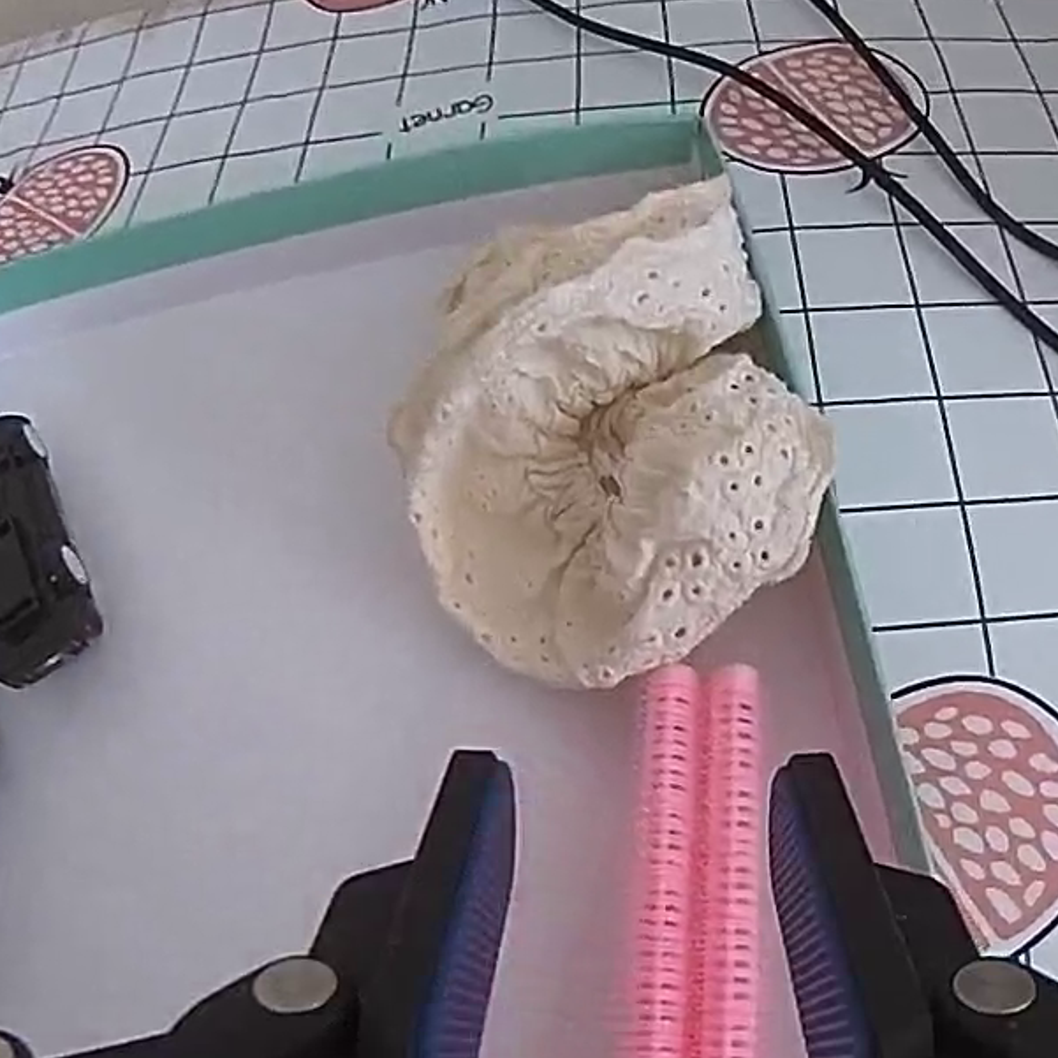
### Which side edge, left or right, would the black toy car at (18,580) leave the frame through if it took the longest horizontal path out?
Right.

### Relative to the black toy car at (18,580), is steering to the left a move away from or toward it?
Toward.

